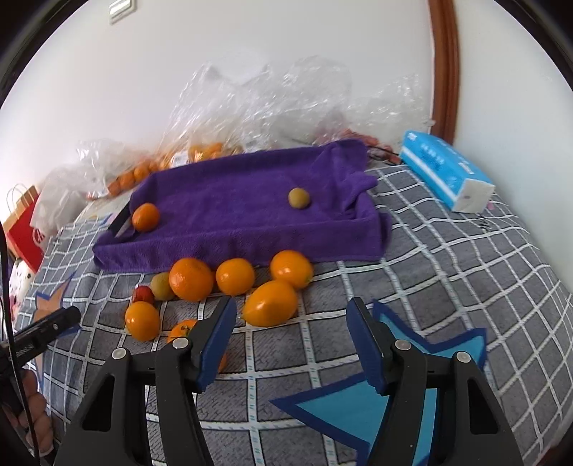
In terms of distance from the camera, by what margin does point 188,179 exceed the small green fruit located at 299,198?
3.4 in
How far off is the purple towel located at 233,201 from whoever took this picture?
11.3 in
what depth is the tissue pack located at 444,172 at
9.1 in
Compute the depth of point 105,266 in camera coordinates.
8.0 in
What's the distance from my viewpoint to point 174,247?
7.4 in
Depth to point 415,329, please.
5.5 in
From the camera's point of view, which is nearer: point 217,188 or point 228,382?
Point 228,382
